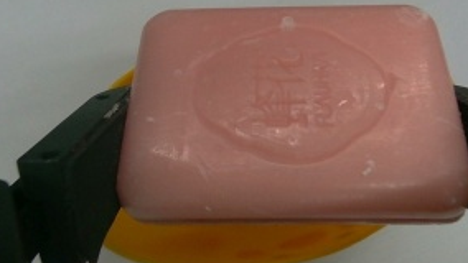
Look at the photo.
the pink soap bar width (cm)	5
the pink soap bar camera range (cm)	7
length estimate for the pink soap bar (cm)	7
